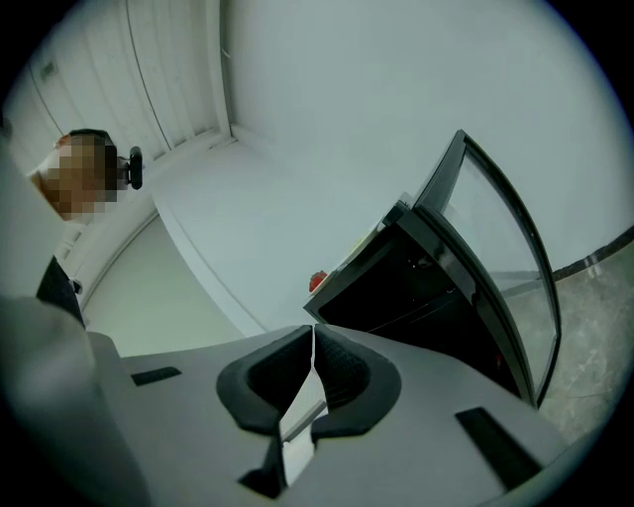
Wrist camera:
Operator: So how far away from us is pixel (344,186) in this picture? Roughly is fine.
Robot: 37 in
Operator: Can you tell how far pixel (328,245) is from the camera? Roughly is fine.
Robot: 37 in
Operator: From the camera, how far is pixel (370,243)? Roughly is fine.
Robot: 10 in
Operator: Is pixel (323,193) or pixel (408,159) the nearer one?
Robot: pixel (408,159)
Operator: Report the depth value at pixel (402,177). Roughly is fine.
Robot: 27 in
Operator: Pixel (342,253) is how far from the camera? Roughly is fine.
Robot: 37 in
